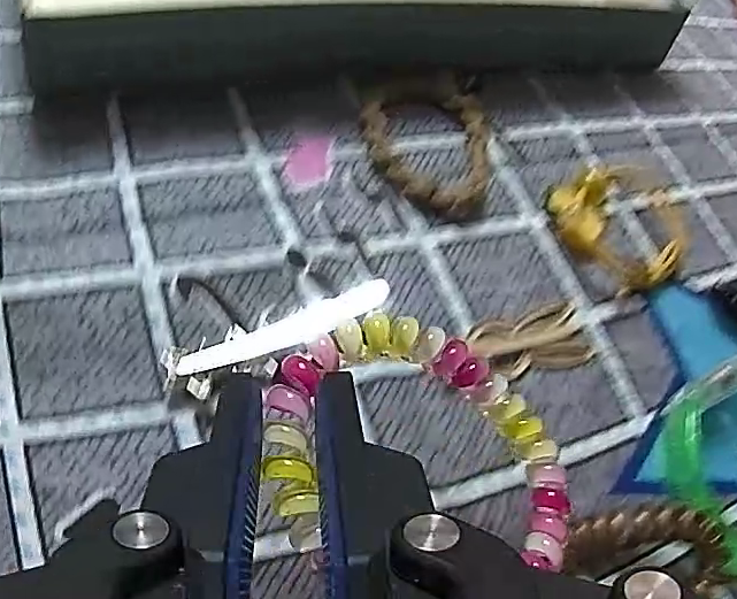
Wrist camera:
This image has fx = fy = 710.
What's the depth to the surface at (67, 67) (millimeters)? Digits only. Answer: 200
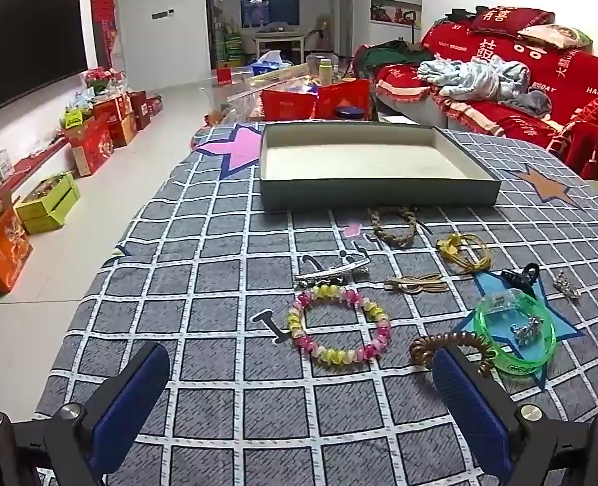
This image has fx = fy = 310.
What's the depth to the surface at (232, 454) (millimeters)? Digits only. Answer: 140
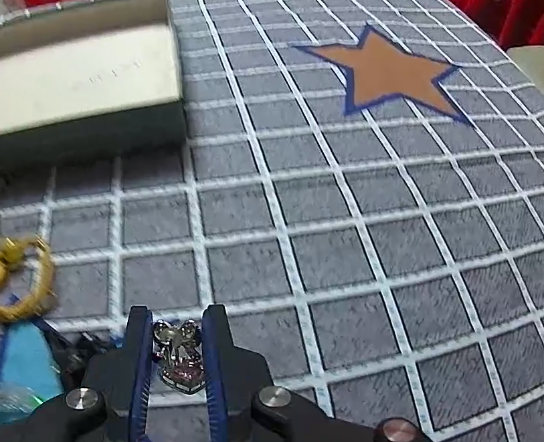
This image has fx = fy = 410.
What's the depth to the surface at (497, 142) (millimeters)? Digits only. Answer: 272
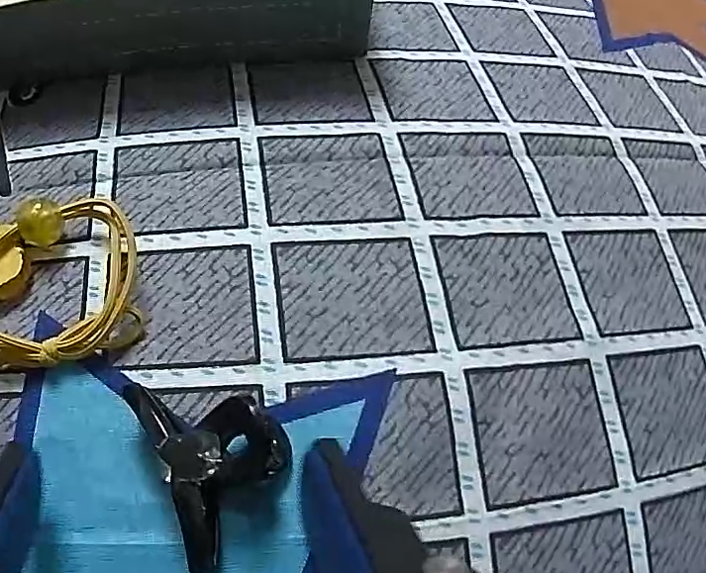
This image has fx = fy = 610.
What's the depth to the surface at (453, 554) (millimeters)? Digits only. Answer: 122
